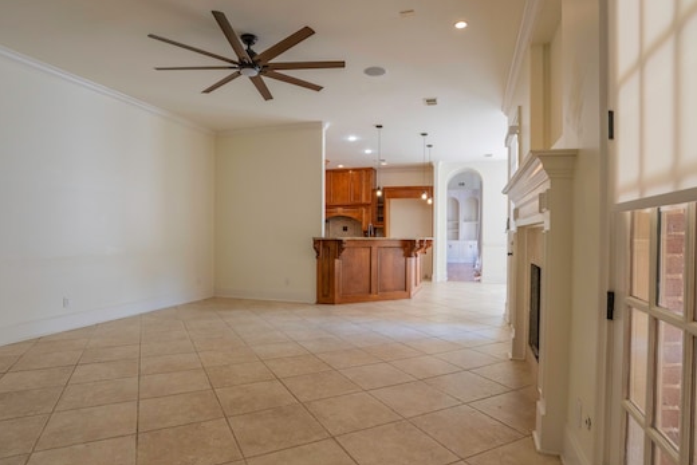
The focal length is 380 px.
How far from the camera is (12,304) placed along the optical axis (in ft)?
12.6

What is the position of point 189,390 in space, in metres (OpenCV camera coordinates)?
(-1.16, 1.16, 2.70)

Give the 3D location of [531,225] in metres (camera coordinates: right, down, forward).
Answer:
(1.42, -0.05, 2.97)

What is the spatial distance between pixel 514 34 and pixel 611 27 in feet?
7.83

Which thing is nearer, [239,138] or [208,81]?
[208,81]

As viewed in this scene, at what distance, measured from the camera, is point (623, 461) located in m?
1.32

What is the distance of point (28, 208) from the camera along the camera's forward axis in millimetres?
3998

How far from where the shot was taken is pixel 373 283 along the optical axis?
258 inches

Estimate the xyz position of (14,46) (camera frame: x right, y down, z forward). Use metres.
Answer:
(-3.34, -1.85, 3.73)

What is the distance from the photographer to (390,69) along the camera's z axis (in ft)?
14.0

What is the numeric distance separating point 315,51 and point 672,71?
11.0 ft

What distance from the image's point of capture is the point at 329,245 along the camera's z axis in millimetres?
6217

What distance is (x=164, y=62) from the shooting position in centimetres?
409

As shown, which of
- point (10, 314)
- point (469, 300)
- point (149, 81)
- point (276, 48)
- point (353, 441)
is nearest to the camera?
point (353, 441)

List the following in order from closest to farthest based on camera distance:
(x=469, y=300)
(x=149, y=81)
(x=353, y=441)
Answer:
(x=353, y=441) → (x=149, y=81) → (x=469, y=300)

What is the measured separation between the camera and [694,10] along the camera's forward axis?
95 cm

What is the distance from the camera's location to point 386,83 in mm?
4701

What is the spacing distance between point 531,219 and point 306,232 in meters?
4.30

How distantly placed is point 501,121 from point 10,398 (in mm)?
6790

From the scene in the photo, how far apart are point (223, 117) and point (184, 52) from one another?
2.24 m

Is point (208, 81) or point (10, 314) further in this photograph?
point (208, 81)

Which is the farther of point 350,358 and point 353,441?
point 350,358

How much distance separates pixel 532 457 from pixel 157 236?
5.51 meters
